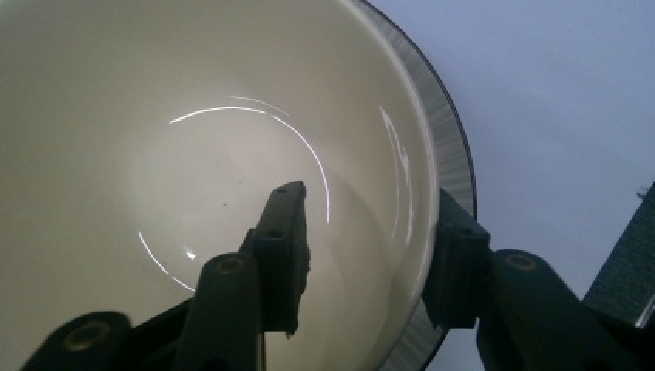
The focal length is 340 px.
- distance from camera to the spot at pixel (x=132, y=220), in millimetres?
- around 161 mm
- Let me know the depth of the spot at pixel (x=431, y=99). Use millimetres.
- around 108 mm
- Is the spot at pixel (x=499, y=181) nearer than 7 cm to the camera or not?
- no
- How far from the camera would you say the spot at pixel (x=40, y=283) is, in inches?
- around 5.0 in
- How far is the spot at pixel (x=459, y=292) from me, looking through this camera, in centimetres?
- around 7.2 cm
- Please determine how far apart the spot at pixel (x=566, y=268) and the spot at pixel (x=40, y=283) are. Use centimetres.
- around 21.2 cm
